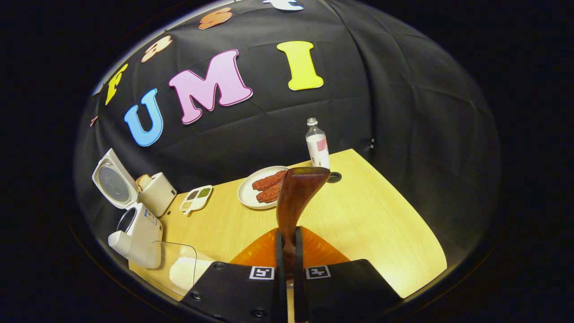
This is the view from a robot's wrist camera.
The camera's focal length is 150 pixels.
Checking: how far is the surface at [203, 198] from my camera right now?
From the lens, the surface at [203, 198] is about 47.7 centimetres away.
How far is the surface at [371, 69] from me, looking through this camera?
The surface at [371, 69] is at a depth of 44.5 centimetres.
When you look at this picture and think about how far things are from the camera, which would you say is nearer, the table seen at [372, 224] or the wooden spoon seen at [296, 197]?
Between the table seen at [372, 224] and the wooden spoon seen at [296, 197], the one that comes first in depth is the wooden spoon.
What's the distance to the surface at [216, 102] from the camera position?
From the lens, the surface at [216, 102] is about 49.3 centimetres away.
